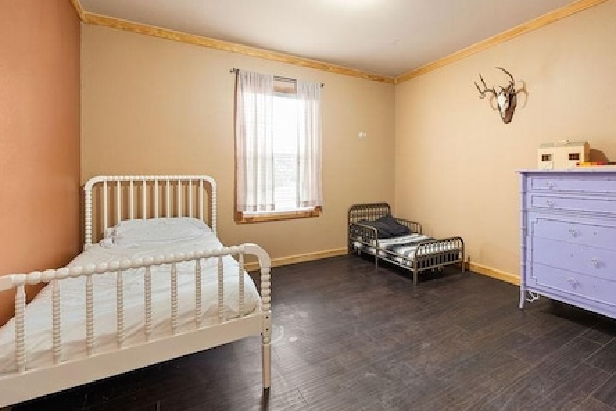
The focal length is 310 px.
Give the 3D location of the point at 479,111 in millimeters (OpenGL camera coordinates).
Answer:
(1938, 1057, -3103)

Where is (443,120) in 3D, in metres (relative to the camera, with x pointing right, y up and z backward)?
(1.74, 1.09, -3.60)

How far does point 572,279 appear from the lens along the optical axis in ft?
6.63

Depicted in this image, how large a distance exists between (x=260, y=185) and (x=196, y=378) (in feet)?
7.06

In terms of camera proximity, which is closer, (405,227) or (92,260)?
(92,260)

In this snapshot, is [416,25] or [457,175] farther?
[457,175]

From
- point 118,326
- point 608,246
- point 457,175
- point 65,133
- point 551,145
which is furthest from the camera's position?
point 457,175

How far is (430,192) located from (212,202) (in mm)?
2642

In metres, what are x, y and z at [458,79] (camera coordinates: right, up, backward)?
(1.82, 1.51, -3.32)

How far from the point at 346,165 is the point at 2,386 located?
11.4ft

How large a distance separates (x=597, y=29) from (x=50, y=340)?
3845mm

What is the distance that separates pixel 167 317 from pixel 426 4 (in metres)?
2.84

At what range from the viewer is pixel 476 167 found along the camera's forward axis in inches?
126

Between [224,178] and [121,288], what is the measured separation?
7.41 ft

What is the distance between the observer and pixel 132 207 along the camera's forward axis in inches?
128

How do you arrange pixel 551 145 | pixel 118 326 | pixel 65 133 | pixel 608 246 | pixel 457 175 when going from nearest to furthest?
1. pixel 118 326
2. pixel 608 246
3. pixel 551 145
4. pixel 65 133
5. pixel 457 175

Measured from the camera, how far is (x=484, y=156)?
3.08 meters

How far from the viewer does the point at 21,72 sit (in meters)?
1.90

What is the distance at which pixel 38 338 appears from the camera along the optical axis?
4.68 ft

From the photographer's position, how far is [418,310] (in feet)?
8.29

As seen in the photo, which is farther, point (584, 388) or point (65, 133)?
point (65, 133)

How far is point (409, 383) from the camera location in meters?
1.70

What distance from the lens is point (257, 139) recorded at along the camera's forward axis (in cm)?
367
